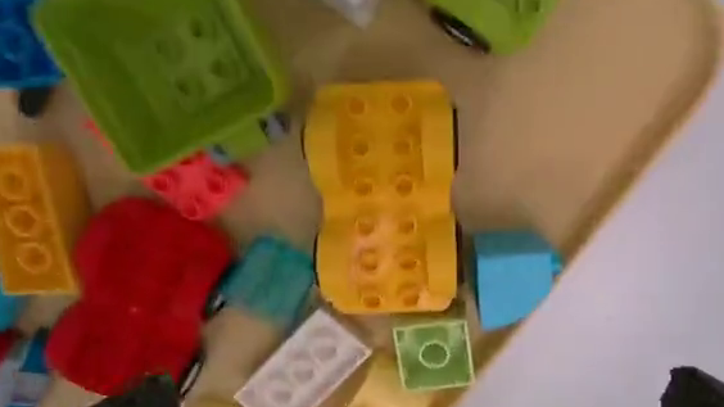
Q: Which side of the blue block at (517, 265), right or left from the camera's view, can a gripper come in from sideways with no risk of bumping the red block at (149, 265)?
A: Right.
Q: If a spotlight sweeping sideways lit the blue block at (517, 265) first and then the red block at (149, 265), which way was it moving, right or left?
A: Left.
Q: For someone standing in front of the camera and facing it, is the tan tray at (562, 120) to their right or left?
A: Left.
Q: Would nudging the camera rightward bring the tan tray at (562, 120) closer to the middle of the view?
A: Yes.
Q: Suppose the length of the blue block at (517, 265) minus the length of the red block at (149, 265) came out below zero. Must something have gone wrong?
A: No.
